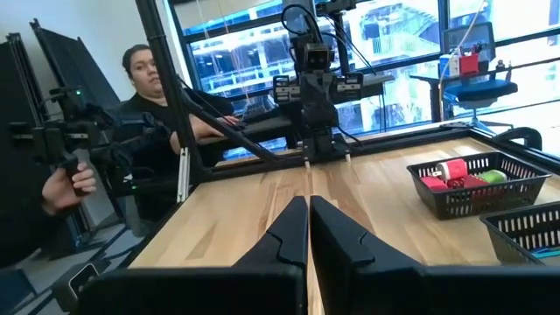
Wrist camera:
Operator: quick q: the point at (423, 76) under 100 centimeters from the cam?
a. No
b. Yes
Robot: a.
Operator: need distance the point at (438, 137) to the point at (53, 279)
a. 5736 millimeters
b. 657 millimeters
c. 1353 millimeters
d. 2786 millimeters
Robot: d.
